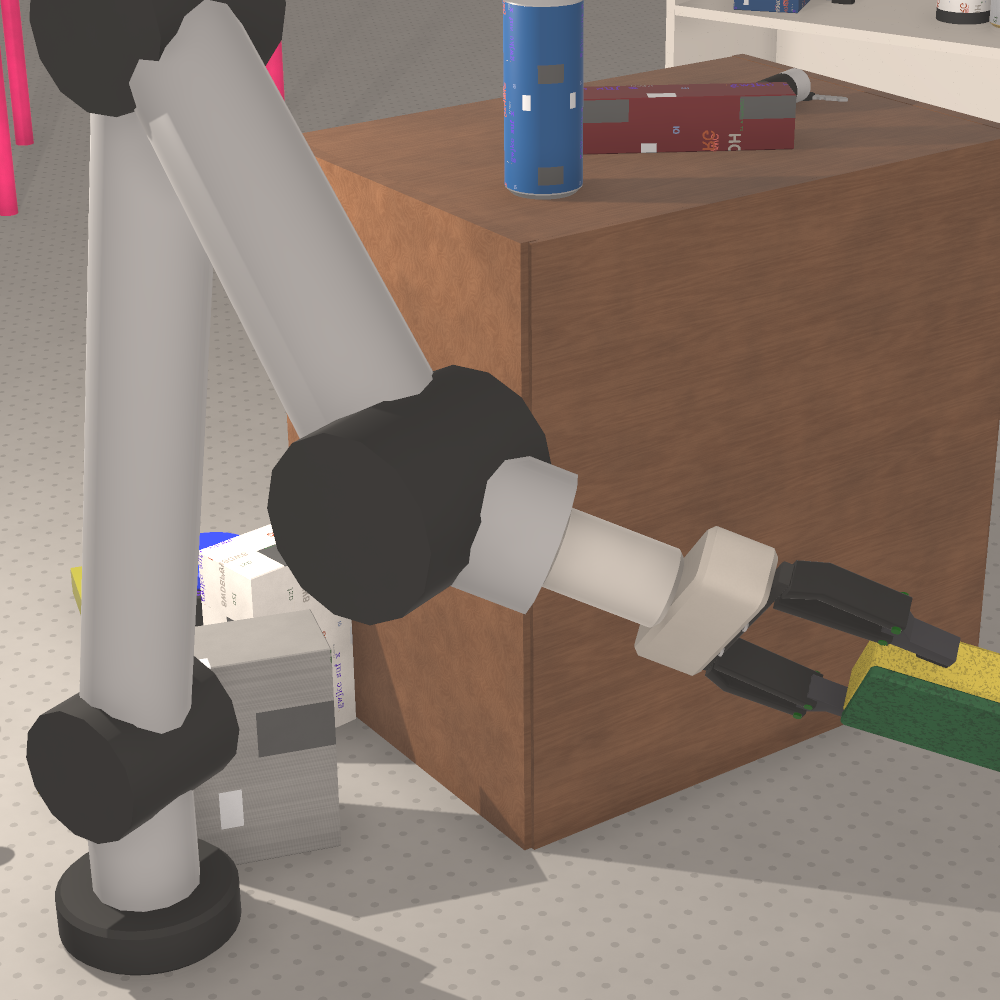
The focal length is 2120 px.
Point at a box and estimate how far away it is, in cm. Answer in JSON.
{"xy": [274, 739], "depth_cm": 147.4}
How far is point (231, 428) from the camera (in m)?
2.245
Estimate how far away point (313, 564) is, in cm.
98.6
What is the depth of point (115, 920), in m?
1.389
